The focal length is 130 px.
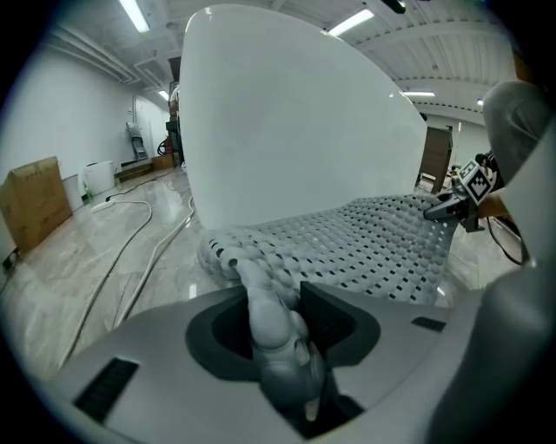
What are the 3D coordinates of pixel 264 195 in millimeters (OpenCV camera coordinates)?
(-36, -57, 303)

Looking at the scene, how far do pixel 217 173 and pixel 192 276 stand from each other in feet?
0.657

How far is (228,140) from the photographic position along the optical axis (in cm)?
22.2

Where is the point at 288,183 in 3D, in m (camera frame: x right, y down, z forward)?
(0.022, -0.090, 0.316)

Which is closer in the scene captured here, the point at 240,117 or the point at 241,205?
the point at 240,117

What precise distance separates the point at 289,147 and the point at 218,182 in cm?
17.6

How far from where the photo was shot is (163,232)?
28.7cm

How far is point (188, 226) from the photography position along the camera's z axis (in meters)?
0.322

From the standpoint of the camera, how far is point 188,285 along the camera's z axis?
17.0 cm

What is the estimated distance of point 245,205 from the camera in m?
0.294

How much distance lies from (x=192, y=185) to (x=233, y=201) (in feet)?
0.361

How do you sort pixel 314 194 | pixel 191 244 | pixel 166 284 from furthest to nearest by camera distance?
pixel 314 194, pixel 191 244, pixel 166 284

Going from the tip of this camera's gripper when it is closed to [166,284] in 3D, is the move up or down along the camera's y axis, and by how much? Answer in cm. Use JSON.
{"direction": "down", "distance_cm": 5.5}

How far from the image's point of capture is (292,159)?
293 millimetres

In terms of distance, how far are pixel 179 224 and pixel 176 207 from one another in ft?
0.520

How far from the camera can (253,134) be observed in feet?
0.774

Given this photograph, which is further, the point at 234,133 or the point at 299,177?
the point at 299,177

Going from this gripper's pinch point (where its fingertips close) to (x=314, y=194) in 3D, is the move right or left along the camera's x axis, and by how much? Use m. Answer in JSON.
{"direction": "right", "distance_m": 0.088}

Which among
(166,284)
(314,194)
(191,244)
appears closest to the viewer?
(166,284)

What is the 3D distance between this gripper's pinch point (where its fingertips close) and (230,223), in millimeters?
232

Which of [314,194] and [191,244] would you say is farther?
[314,194]

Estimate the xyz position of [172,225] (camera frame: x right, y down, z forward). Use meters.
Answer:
(-0.314, 0.019, 0.320)

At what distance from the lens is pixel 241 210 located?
29.4 cm

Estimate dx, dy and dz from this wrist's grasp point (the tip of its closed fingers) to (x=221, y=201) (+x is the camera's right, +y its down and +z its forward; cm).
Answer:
(-13.7, -9.3, 16.2)

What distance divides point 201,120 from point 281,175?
20.8 cm

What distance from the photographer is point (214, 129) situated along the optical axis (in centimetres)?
20.4

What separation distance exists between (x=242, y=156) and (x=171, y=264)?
10.14 inches
